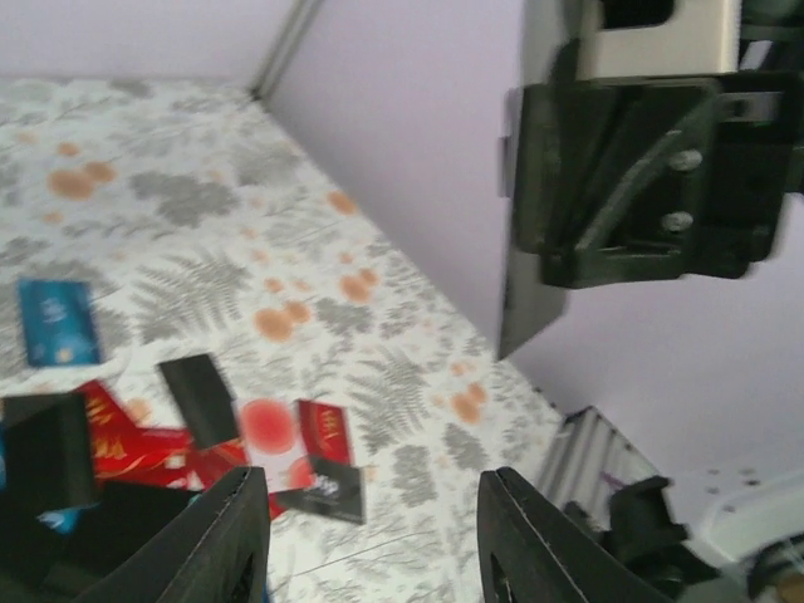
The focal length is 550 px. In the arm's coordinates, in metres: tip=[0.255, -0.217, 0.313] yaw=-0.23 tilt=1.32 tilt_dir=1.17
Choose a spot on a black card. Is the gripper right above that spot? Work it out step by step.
Black card: at (197, 388)
Spot straight below the gripper: below the image
Gap right in the image ≈ 0.019 m
Gap up in the image ≈ 0.242 m
Image right, in the arm's axes = (cos(yaw), sin(yaw)) = (cos(-0.23), sin(-0.23)) = (0.974, -0.228)
Image up, in the arm's axes = (-sin(yaw), cos(yaw)) = (0.228, 0.974)
Move = gap right × image right + gap up × image up = 0.019 × (0.974, -0.228) + 0.242 × (0.228, 0.974) = (0.074, 0.231) m
Target = tip + move = (0.255, -0.217) + (0.074, 0.231) = (0.329, 0.014) m
Distance to move = √(0.074² + 0.231²) = 0.243 m
Lined up (within 0.02 m)? 0.243 ≥ 0.02, so no
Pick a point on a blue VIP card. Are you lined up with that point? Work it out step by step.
Blue VIP card: at (54, 300)
Spot straight below the gripper: below the image
Gap right in the image ≈ -0.111 m
Gap up in the image ≈ 0.276 m
Image right, in the arm's axes = (cos(yaw), sin(yaw)) = (cos(-0.23), sin(-0.23)) = (0.974, -0.228)
Image up, in the arm's axes = (-sin(yaw), cos(yaw)) = (0.228, 0.974)
Move = gap right × image right + gap up × image up = -0.111 × (0.974, -0.228) + 0.276 × (0.228, 0.974) = (-0.045, 0.294) m
Target = tip + move = (0.255, -0.217) + (-0.045, 0.294) = (0.210, 0.077) m
Distance to move = √((-0.045)² + 0.294²) = 0.297 m
Lined up (within 0.02 m)? 0.297 ≥ 0.02, so no
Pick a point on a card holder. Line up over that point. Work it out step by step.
Card holder: at (50, 480)
Spot straight below the gripper: below the image
Gap right in the image ≈ -0.055 m
Gap up in the image ≈ 0.134 m
Image right, in the arm's axes = (cos(yaw), sin(yaw)) = (cos(-0.23), sin(-0.23)) = (0.974, -0.228)
Image up, in the arm's axes = (-sin(yaw), cos(yaw)) = (0.228, 0.974)
Move = gap right × image right + gap up × image up = -0.055 × (0.974, -0.228) + 0.134 × (0.228, 0.974) = (-0.023, 0.143) m
Target = tip + move = (0.255, -0.217) + (-0.023, 0.143) = (0.232, -0.074) m
Distance to move = √((-0.023)² + 0.143²) = 0.145 m
Lined up before moving (within 0.02 m)? 0.145 ≥ 0.02, so no
